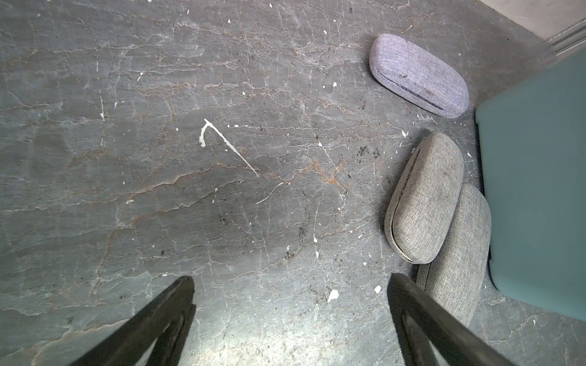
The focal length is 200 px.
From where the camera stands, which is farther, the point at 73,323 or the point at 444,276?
the point at 444,276

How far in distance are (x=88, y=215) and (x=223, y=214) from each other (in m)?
0.09

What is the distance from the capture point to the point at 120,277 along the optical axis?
0.15 metres

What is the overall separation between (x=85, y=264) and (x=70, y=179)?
58 mm

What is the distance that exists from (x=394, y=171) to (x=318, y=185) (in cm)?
10.6

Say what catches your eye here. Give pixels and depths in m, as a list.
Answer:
- floor (158, 158): 0.171 m

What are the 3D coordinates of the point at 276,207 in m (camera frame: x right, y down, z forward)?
(-0.014, 0.029, 0.195)

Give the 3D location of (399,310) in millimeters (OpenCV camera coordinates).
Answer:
(46, 54, 87)

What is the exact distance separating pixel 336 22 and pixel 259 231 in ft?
0.88

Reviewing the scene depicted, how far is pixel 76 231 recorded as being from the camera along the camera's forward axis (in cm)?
14.5

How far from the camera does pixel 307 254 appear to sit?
19.5 centimetres

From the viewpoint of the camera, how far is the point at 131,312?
145mm

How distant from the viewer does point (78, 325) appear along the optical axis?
0.14 metres

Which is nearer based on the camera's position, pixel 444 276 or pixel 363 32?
pixel 444 276

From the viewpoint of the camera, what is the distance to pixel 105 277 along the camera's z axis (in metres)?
0.14

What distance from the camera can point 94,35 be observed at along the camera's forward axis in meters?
0.17

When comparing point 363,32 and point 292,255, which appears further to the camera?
point 363,32

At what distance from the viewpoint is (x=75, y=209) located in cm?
14.7
